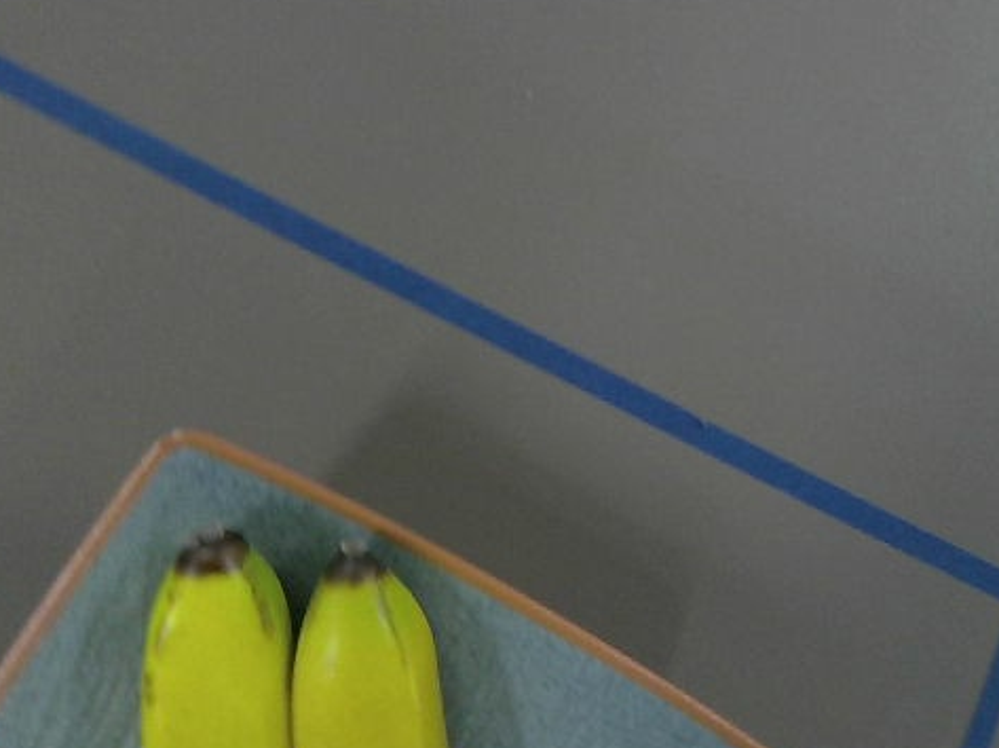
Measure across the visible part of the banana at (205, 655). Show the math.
True size ≈ 3.4 cm
Edge pixels: (144, 655), (290, 655)
Size in pixels = 290 - 144 = 146 px
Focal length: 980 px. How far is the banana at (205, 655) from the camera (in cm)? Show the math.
Depth = focal length · true size / size in pixels = 980 · 3.4 / 146 = 22.8 cm
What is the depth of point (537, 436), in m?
0.329
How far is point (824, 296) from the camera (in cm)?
35.1
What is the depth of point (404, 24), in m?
0.334
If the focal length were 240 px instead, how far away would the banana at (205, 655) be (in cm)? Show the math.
Depth = focal length · true size / size in pixels = 240 · 3.4 / 146 = 5.6 cm
